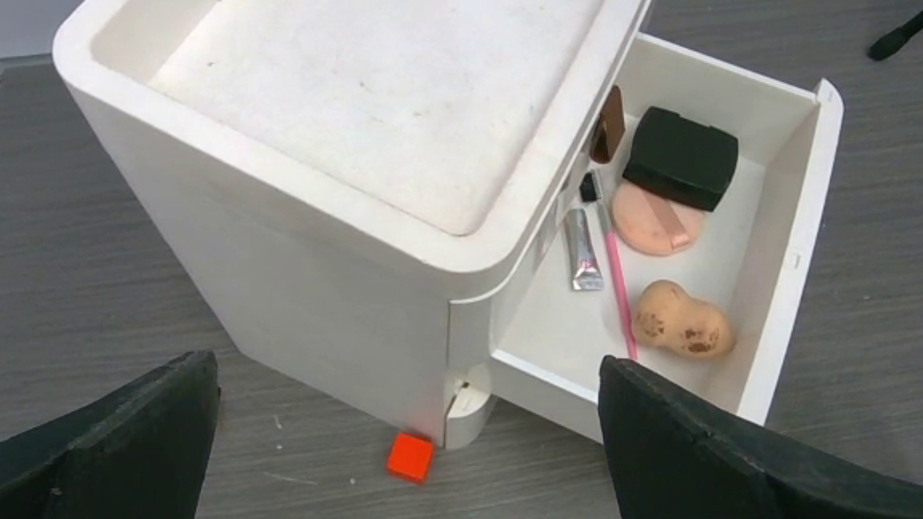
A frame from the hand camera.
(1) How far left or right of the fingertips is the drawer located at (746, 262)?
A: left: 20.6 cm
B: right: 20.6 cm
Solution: B
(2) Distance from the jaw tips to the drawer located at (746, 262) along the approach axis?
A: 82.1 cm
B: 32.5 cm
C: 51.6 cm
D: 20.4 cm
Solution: D
